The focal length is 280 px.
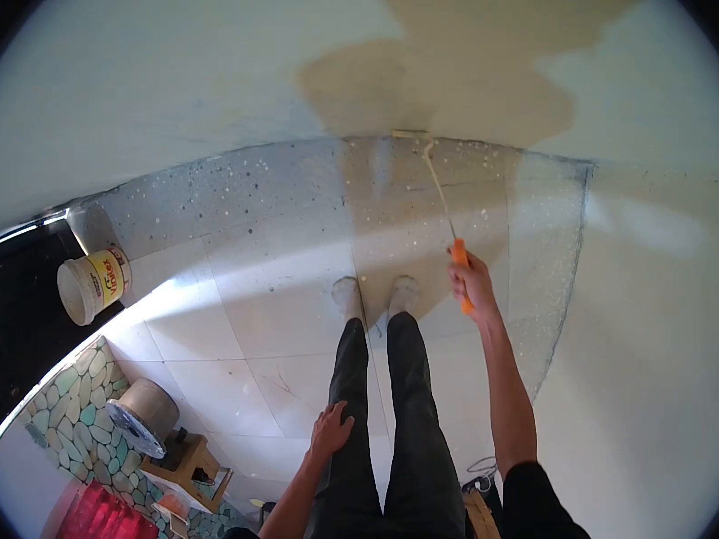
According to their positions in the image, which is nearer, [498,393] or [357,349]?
[498,393]

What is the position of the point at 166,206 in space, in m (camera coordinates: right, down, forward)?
(-0.844, -0.287, 0.975)

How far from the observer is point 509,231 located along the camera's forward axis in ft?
3.138

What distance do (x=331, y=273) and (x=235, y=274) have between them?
0.404 m

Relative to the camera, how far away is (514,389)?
362mm

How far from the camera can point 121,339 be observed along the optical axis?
1.198 m

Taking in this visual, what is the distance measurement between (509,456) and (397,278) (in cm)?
76.1

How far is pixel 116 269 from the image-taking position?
3.136ft

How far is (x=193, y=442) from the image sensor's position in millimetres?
1367

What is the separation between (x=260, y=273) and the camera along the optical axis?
3.437 feet

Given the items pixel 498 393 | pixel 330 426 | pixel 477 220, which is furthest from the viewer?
pixel 477 220

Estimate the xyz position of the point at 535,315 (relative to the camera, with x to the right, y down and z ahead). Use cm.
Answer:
(80.9, 20.1, 106.5)

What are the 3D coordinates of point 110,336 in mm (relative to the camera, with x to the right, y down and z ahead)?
(-1599, 402, 1188)

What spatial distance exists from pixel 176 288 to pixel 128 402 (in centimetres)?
81.0

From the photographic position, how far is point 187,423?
4.477ft

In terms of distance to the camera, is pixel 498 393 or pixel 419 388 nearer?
pixel 498 393

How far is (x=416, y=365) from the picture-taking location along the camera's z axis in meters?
0.713

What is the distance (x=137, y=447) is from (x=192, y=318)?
1.146 m

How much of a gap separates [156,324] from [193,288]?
40.5 cm

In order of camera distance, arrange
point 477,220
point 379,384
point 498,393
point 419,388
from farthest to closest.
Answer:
point 477,220 > point 379,384 > point 419,388 > point 498,393

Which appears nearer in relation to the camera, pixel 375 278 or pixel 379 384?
pixel 379 384

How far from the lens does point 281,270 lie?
1.032 m

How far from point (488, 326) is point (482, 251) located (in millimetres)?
637
